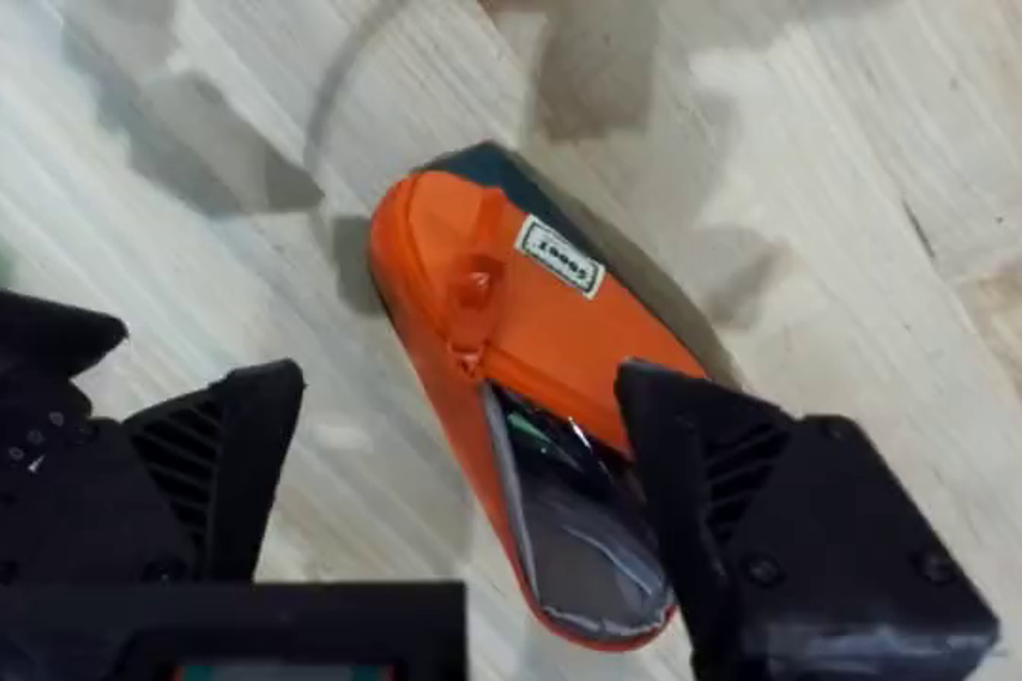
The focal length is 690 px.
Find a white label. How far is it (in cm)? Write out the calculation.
Position in the image: (542, 243)
Opposite edges: (521, 229), (599, 283)
Apparent size = sqrt((599 - 521)^2 + (283 - 229)^2) = 95 px
Actual size ≈ 3.7 cm
Depth = focal length * actual size / apparent size = 690 * 3.7 / 95 = 26.9 cm
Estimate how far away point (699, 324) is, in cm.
31.7
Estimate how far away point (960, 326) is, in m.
0.302
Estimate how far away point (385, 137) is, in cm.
29.8
